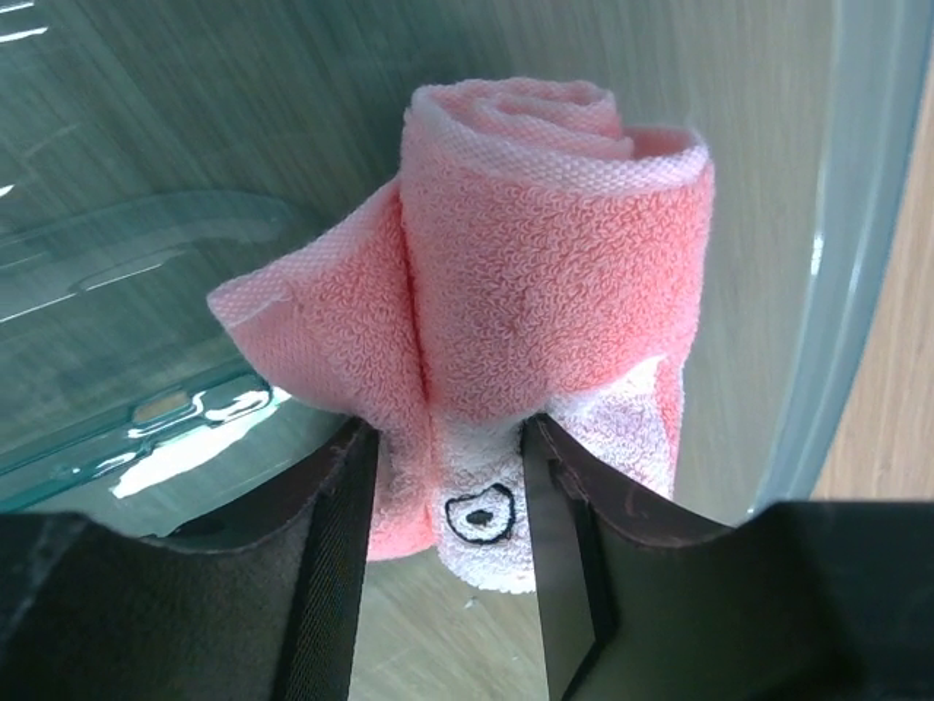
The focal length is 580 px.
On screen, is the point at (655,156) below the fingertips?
No.
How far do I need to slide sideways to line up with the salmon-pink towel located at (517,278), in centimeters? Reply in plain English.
Centering the tool tip on the salmon-pink towel located at (517,278) calls for a sideways translation of 1.3 cm right.
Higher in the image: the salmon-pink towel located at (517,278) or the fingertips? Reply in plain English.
In the image, the salmon-pink towel located at (517,278) appears higher than the fingertips.
